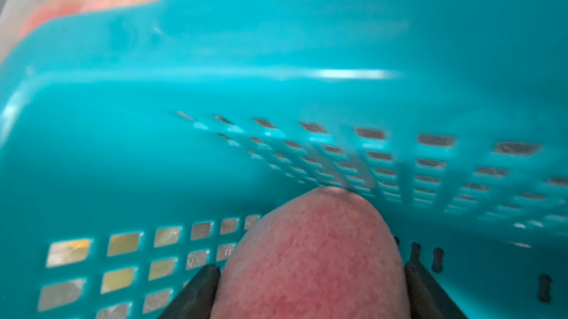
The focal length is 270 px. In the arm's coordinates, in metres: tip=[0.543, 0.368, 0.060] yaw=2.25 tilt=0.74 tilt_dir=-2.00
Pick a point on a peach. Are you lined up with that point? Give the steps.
Peach: at (310, 301)
Going straight down, the gripper lands at: (312, 287)
Gap right in the image: about 0.009 m
Gap up in the image: about 0.005 m (as if seen from straight overhead; perspective puts the point's pixel below the landing spot)
Image right, in the arm's axes = (cos(yaw), sin(yaw)) = (cos(2.25), sin(2.25)) = (-0.628, 0.778)
Image up, in the arm's axes = (-sin(yaw), cos(yaw)) = (-0.778, -0.628)
Move = gap right * image right + gap up * image up = 0.009 * (-0.628, 0.778) + 0.005 * (-0.778, -0.628) = (-0.010, 0.004) m
Goal = tip + move = (0.543, 0.368) + (-0.010, 0.004) = (0.533, 0.372) m
Distance to move = sqrt((-0.010)^2 + 0.004^2) = 0.011 m
Lined up (within 0.02 m)? 0.011 < 0.02, so yes
